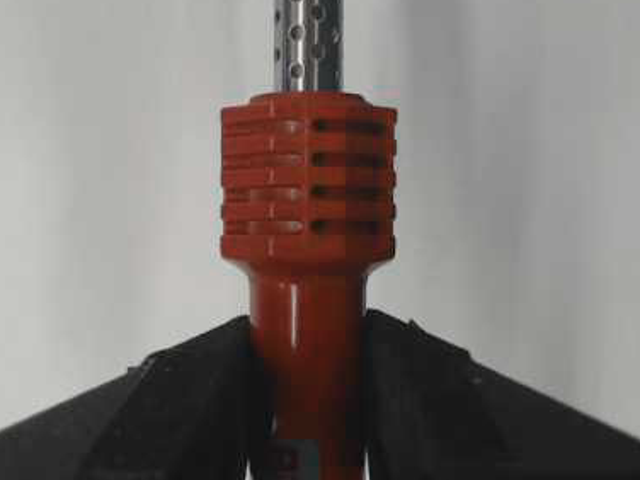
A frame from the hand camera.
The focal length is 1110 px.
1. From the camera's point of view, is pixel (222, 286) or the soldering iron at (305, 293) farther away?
pixel (222, 286)
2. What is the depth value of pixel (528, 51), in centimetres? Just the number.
22.2
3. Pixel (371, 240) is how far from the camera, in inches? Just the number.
5.9
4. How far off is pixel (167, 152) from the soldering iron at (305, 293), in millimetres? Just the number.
73
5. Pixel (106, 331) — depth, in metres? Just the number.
0.222
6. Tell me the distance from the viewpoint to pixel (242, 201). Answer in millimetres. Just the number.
151
